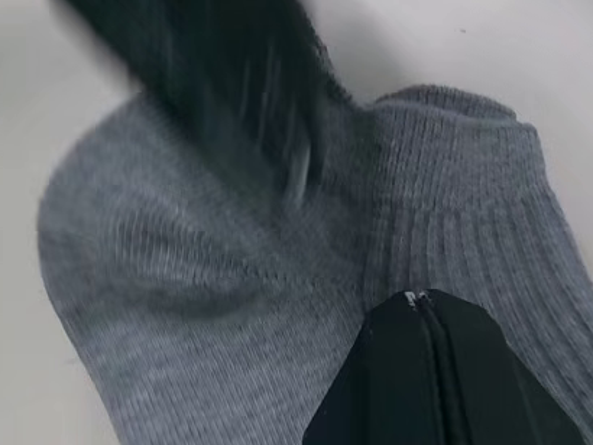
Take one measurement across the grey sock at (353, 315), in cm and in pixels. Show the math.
True span ≈ 9.4 cm
Opposite edges: (112, 417), (566, 226)
Apparent span = √((566 − 112)² + (417 − 226)²) = 493 px
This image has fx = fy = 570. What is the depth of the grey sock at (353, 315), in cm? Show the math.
Distance = focal length × true span ÷ apparent span = 570 × 9.4 ÷ 493 = 10.9 cm
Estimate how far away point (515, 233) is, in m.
0.11
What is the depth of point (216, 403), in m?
0.10
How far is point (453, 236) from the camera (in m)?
0.11
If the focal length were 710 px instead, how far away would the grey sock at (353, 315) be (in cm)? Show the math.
Distance = focal length × true span ÷ apparent span = 710 × 9.4 ÷ 493 = 13.5 cm
